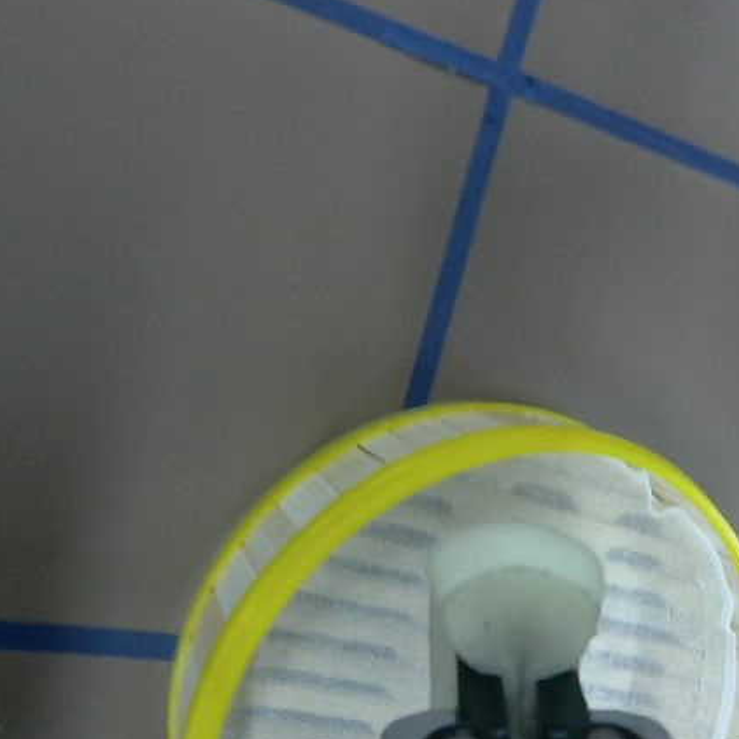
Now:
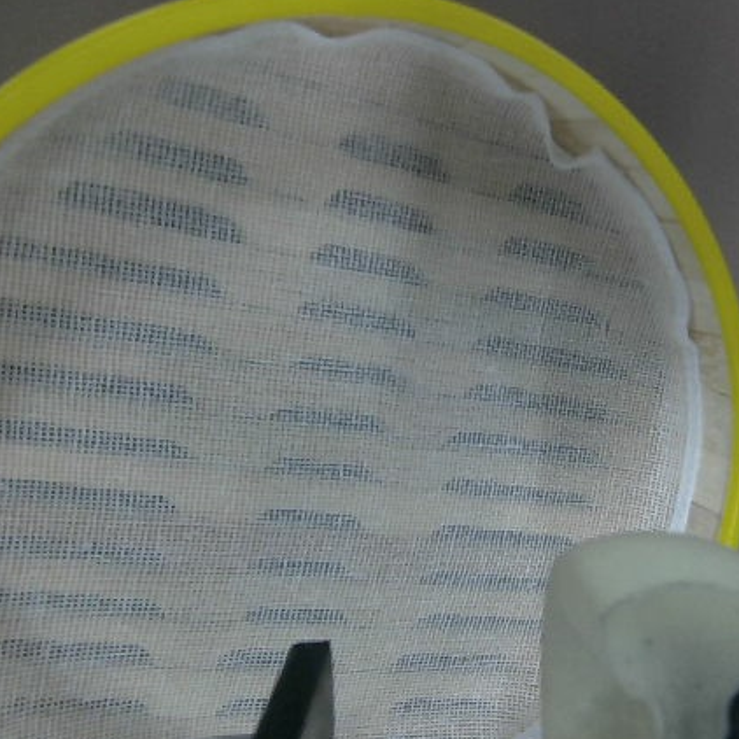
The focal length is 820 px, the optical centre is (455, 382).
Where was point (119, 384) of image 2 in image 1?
[353, 643]
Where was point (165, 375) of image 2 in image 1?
[381, 637]
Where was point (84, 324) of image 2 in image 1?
[339, 604]
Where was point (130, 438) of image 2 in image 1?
[352, 680]
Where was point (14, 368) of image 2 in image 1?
[294, 633]
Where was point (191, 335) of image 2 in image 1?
[402, 610]
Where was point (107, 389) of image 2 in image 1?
[345, 647]
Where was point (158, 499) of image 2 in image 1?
[365, 725]
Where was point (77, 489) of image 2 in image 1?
[314, 714]
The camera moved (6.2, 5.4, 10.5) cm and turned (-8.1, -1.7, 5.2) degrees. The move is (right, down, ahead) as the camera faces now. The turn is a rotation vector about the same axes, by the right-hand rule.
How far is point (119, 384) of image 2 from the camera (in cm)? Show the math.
In image 1: (353, 643)
Lens distortion: small
Corrected for the turn = (353, 643) rotated by (8.1, 1.7, -5.2) degrees = (399, 526)
Parallax in x = 399 − 119 = 280 px
Pixels from centre = 399 − 455 = -56 px
Depth = (focal length × move right − pixels from centre × move ahead) ÷ parallax = (820 × 6.2 − (-56) × 10.5) ÷ 280 = (5084 − (-588)) ÷ 280 = 5672 ÷ 280 = 20.3 cm
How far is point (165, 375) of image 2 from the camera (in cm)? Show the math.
In image 1: (381, 637)
Lens distortion: small
Corrected for the turn = (381, 637) rotated by (8.1, 1.7, -5.2) degrees = (425, 519)
Parallax in x = 425 − 165 = 260 px
Pixels from centre = 425 − 455 = -30 px
Depth = (focal length × move right − pixels from centre × move ahead) ÷ parallax = (820 × 6.2 − (-30) × 10.5) ÷ 260 = (5084 − (-315)) ÷ 260 = 5399 ÷ 260 = 20.8 cm
